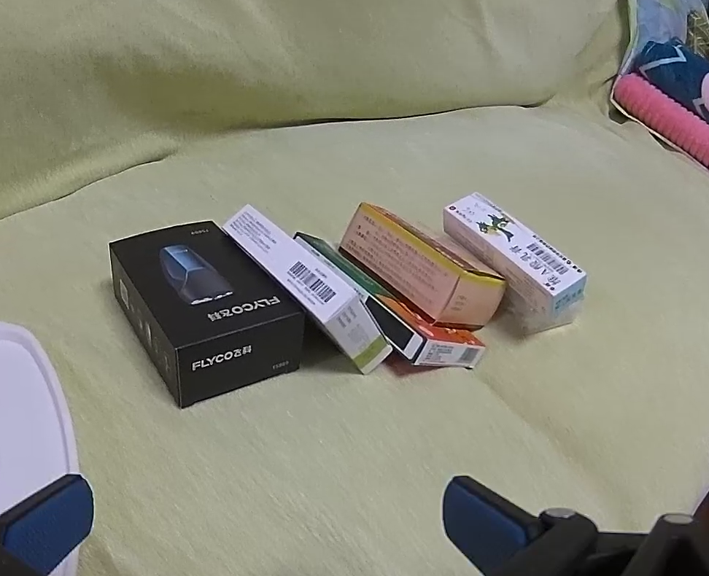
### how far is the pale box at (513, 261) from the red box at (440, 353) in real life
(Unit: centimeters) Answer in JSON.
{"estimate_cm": 9.3}

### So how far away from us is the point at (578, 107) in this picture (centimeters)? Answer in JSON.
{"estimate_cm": 104.2}

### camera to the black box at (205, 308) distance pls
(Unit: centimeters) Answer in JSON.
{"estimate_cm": 28.9}

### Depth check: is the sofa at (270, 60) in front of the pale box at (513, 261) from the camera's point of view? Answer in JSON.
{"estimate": false}

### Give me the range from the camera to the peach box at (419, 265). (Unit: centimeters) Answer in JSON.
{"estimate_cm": 36.6}

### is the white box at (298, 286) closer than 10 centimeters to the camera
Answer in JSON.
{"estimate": false}

